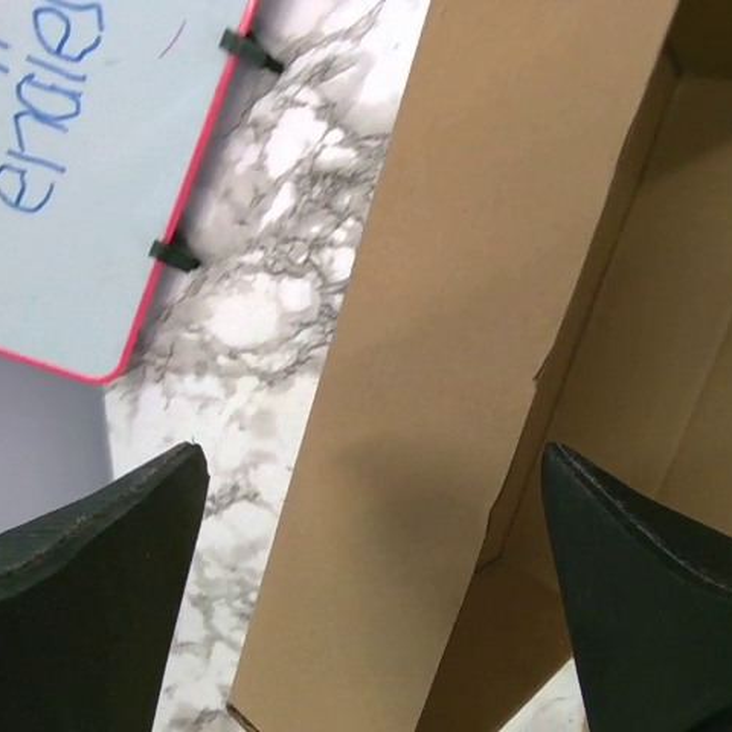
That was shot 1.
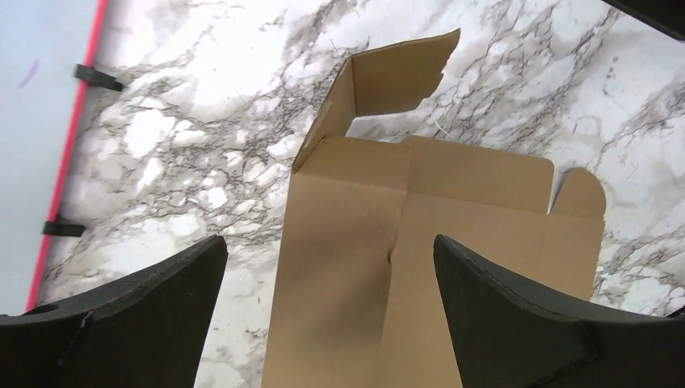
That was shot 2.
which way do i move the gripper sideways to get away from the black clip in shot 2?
right
